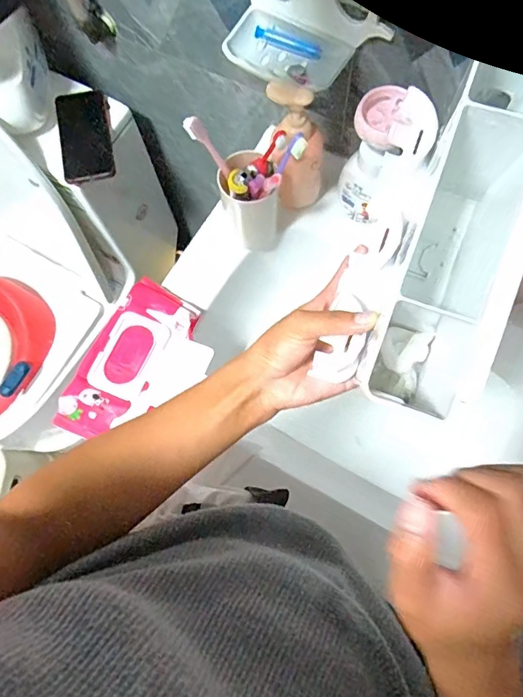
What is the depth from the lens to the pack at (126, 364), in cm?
54.3
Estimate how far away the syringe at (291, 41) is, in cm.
51.5
